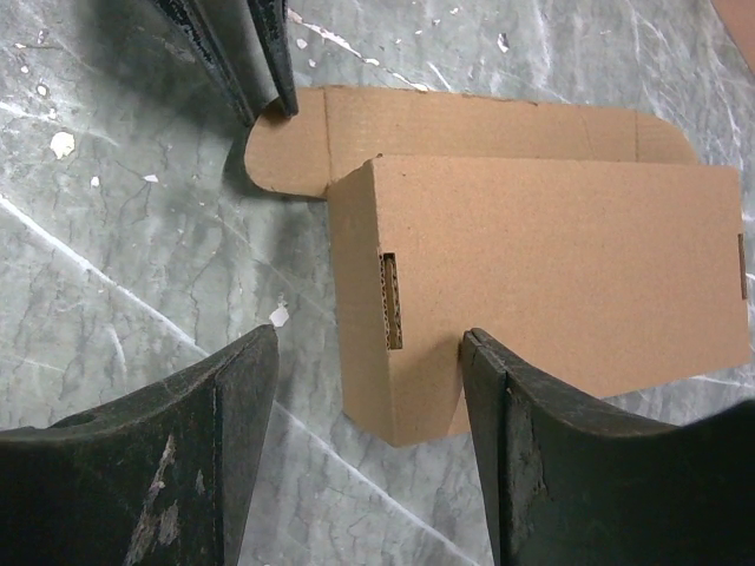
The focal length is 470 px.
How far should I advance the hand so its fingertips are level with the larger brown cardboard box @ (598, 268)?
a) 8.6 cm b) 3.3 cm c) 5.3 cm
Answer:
b)
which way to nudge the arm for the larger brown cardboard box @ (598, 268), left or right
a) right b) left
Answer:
a)
